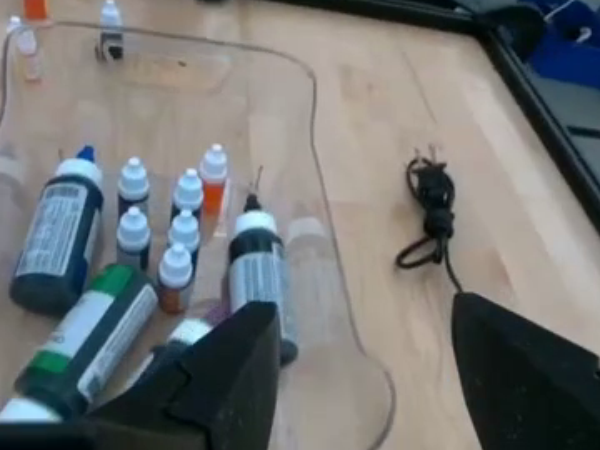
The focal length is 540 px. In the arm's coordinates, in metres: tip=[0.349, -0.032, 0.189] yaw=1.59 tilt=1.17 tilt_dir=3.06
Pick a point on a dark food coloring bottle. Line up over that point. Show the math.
Dark food coloring bottle: at (49, 282)
Spot straight below the gripper: below the image
Error right in the image ~ -0.112 m
Error up in the image ~ 0.106 m
Image right, in the arm's axes = (cos(yaw), sin(yaw)) = (cos(1.59), sin(1.59)) = (-0.019, 1.000)
Image up, in the arm's axes = (-sin(yaw), cos(yaw)) = (-1.000, -0.019)
Move = error right * image right + error up * image up = -0.112 * (-0.019, 1.000) + 0.106 * (-1.000, -0.019) = (-0.104, -0.114) m
Goal = tip + move = (0.349, -0.032) + (-0.104, -0.114) = (0.245, -0.146) m
Length of the move = sqrt((-0.104)**2 + (-0.114)**2) = 0.154 m
Lined up before the move (within 0.02 m)? 0.154 >= 0.02, so no
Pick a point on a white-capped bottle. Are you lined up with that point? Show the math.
White-capped bottle: at (134, 227)
Spot straight below the gripper: below the image
Error right in the image ~ -0.081 m
Error up in the image ~ 0.150 m
Image right, in the arm's axes = (cos(yaw), sin(yaw)) = (cos(1.59), sin(1.59)) = (-0.019, 1.000)
Image up, in the arm's axes = (-sin(yaw), cos(yaw)) = (-1.000, -0.019)
Move = error right * image right + error up * image up = -0.081 * (-0.019, 1.000) + 0.150 * (-1.000, -0.019) = (-0.148, -0.084) m
Goal = tip + move = (0.349, -0.032) + (-0.148, -0.084) = (0.201, -0.116) m
Length of the move = sqrt((-0.148)**2 + (-0.084)**2) = 0.170 m
Lined up (within 0.02 m)? 0.170 >= 0.02, so no
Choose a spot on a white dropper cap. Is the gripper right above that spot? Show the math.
White dropper cap: at (134, 184)
Spot straight below the gripper: below the image
Error right in the image ~ -0.088 m
Error up in the image ~ 0.176 m
Image right, in the arm's axes = (cos(yaw), sin(yaw)) = (cos(1.59), sin(1.59)) = (-0.019, 1.000)
Image up, in the arm's axes = (-sin(yaw), cos(yaw)) = (-1.000, -0.019)
Move = error right * image right + error up * image up = -0.088 * (-0.019, 1.000) + 0.176 * (-1.000, -0.019) = (-0.174, -0.091) m
Goal = tip + move = (0.349, -0.032) + (-0.174, -0.091) = (0.175, -0.123) m
Length of the move = sqrt((-0.174)**2 + (-0.091)**2) = 0.196 m
Lined up (within 0.02 m)? 0.196 >= 0.02, so no
